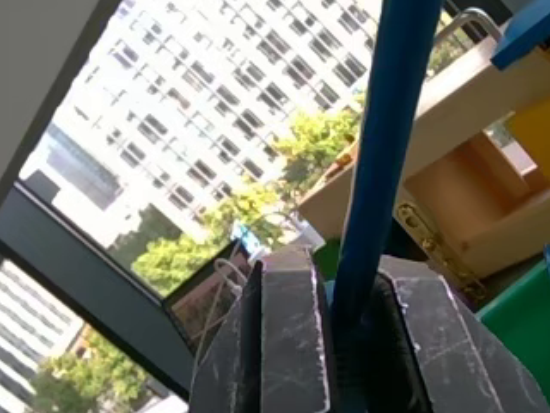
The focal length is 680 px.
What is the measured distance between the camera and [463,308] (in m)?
0.082

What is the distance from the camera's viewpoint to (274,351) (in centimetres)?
7.3

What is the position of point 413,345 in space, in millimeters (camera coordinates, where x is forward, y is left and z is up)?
(75, -15, -15)

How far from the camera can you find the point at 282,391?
68mm

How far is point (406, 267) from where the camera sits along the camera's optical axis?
3.69 inches

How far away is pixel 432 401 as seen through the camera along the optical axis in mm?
68

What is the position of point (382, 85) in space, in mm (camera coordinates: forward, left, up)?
(74, -11, 13)

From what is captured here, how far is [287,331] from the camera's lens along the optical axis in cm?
7.6

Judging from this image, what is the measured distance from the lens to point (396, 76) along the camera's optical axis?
2.87 inches

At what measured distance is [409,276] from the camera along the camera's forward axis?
9.0cm

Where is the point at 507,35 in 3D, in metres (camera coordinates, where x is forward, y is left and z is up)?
(0.419, -0.141, 0.103)

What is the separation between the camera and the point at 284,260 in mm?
94
